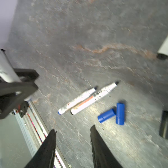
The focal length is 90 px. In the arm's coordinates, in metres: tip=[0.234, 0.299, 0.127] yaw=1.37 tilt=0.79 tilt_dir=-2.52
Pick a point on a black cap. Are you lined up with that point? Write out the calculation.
Black cap: pixel (167, 124)
Where the gripper would land if lowered vertically: (106, 109)
Gap right in the picture ≈ 0.085 m
Gap up in the picture ≈ -0.005 m
Picture right, in the arm's axes = (cos(yaw), sin(yaw)) = (cos(1.37), sin(1.37)) = (0.199, 0.980)
Picture up, in the arm's axes = (-sin(yaw), cos(yaw)) = (-0.980, 0.199)
Move = gap right × picture right + gap up × picture up = 0.085 × (0.199, 0.980) + (-0.005) × (-0.980, 0.199) = (0.022, 0.082) m
New position = tip + move = (0.234, 0.299) + (0.022, 0.082) = (0.256, 0.381) m
Distance to move = √(0.022² + 0.082²) = 0.085 m
Lined up (within 0.02 m)? 0.085 ≥ 0.02, so no
